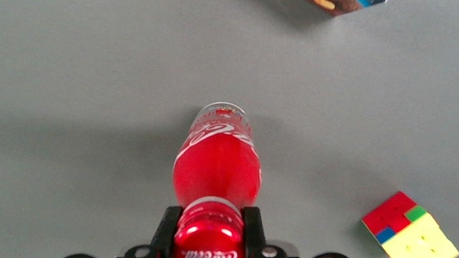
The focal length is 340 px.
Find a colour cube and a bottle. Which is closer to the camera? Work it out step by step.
Colour cube: at (409, 237), depth ≈ 32.9 cm
Bottle: at (217, 161), depth ≈ 18.3 cm
Depths: 18.3 < 32.9
Closer to the camera: bottle
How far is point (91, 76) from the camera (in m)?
0.35
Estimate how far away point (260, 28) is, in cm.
34.8
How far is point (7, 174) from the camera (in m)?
0.37
